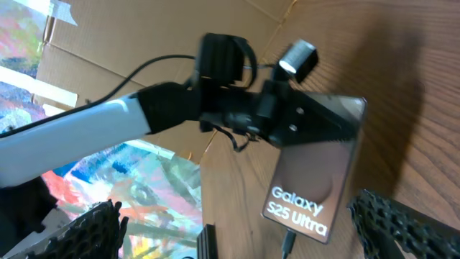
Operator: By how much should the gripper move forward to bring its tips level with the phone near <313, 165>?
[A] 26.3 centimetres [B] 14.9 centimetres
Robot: B
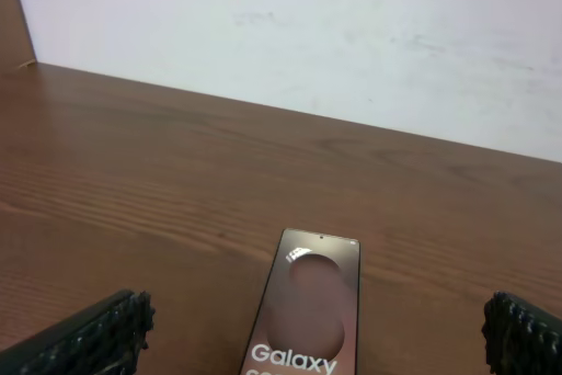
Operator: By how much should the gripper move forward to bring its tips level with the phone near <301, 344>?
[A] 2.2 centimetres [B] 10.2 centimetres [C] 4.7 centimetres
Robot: B
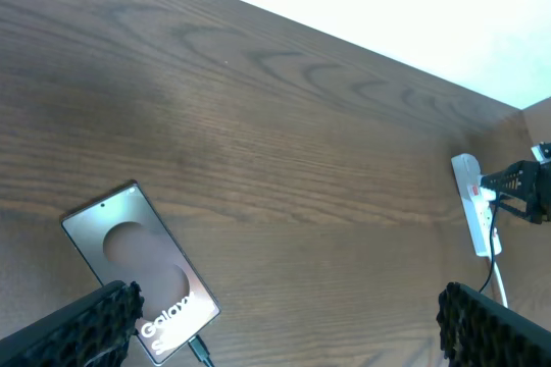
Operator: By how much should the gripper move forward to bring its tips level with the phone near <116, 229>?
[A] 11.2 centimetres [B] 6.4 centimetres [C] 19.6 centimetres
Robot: C
